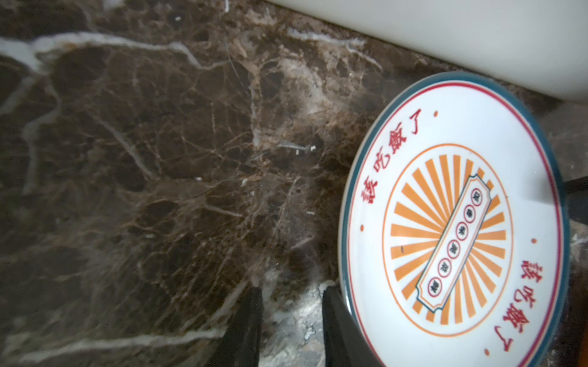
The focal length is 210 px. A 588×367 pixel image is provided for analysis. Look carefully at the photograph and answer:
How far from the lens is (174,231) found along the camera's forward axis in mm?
91

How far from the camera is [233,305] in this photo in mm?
97

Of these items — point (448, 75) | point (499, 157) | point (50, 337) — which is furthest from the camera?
point (499, 157)

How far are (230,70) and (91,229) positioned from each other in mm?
87

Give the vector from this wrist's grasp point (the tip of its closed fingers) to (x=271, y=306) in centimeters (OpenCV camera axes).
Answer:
(-0.9, 0.6, 0.8)

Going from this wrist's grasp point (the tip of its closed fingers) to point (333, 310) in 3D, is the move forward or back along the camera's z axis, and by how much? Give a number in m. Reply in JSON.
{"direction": "back", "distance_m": 0.017}

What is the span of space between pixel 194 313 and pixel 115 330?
0.097 ft

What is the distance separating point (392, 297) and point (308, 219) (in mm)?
62

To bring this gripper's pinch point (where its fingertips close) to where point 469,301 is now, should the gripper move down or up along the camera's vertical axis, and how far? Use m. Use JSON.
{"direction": "down", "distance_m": 0.019}

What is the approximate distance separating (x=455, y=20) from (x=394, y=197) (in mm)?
84

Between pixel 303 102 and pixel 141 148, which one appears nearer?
pixel 141 148

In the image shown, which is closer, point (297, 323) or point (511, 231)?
point (297, 323)

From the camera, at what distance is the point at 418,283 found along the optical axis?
0.121 m

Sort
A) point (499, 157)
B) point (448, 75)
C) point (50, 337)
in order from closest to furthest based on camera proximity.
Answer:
point (50, 337) < point (448, 75) < point (499, 157)

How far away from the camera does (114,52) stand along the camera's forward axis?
87 millimetres

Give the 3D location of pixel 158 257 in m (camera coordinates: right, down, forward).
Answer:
(-0.057, 0.030, 0.089)

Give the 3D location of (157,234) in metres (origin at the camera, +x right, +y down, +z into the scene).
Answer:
(-0.058, 0.021, 0.089)

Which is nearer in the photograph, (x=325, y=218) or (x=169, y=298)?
(x=169, y=298)

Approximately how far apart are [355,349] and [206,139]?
9.4 cm

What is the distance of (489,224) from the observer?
140mm

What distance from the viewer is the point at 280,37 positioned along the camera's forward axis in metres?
0.108

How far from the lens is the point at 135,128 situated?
0.289 ft

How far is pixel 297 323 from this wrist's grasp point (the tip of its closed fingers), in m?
0.020

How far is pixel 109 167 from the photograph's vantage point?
0.279ft

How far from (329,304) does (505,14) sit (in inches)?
5.52

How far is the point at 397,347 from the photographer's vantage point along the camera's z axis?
0.364ft

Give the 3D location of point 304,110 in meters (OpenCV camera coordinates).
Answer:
(0.007, -0.036, 0.111)
